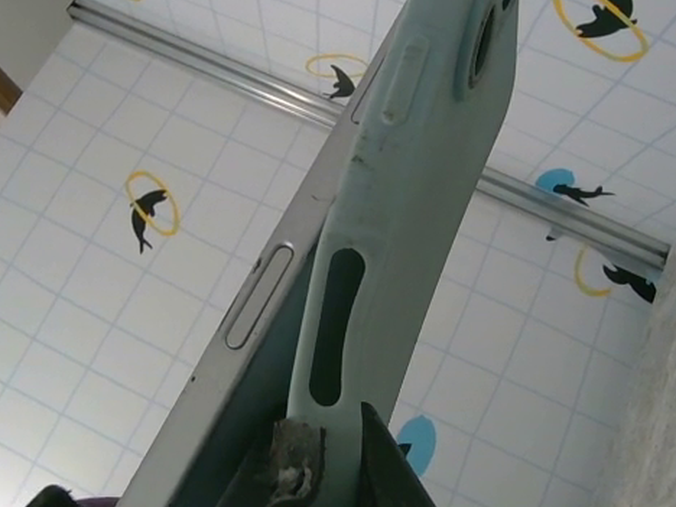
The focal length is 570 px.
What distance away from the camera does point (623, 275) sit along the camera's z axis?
0.80 metres

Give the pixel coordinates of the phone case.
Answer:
[423,155]

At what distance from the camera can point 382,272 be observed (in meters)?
0.09

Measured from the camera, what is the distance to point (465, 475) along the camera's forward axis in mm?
727

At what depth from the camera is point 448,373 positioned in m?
0.76

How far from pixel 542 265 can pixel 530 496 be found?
0.30 metres

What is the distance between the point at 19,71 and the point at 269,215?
1.85m

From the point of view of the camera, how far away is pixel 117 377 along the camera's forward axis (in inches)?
29.23

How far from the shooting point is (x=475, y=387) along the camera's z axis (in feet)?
2.48

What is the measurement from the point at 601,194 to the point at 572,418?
292mm

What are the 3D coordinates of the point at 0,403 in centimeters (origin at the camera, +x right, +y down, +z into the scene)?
(-44.4, 19.8, 72.8)

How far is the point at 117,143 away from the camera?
82.4cm

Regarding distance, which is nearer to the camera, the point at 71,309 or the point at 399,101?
the point at 399,101

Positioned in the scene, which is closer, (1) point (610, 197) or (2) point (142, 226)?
(1) point (610, 197)

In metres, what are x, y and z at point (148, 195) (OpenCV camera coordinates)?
(-0.276, -0.084, 0.806)

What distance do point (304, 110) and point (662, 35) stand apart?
47.3cm

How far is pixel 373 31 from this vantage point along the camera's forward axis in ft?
2.10

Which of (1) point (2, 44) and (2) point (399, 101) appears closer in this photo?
(2) point (399, 101)
